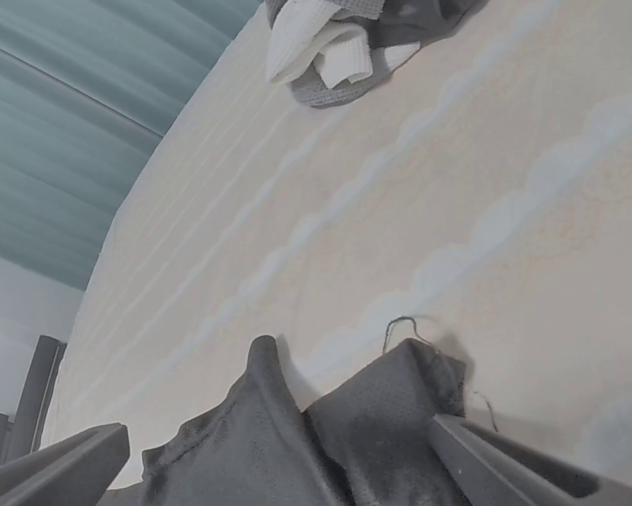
Prompt: quick q: pixel (440, 1) farther from cam than pixel (435, 246)? Return JSON.
Response: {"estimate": true}

Prompt: What's the z-distance of pixel (244, 157) from the camera, in mm? No need to be exact. Return JSON.
Response: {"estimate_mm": 336}

Prompt: what depth is pixel (15, 118) at
I need it in mm. No need to be exact. Return JSON.
Response: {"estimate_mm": 1250}

Prompt: Depth to pixel (556, 262), please. I need it in mm. No need to be exact. Return JSON.
Response: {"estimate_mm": 95}

Prompt: Which has the lower depth value, pixel (338, 300) or pixel (460, 312)? Return JSON.
Response: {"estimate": "pixel (460, 312)"}

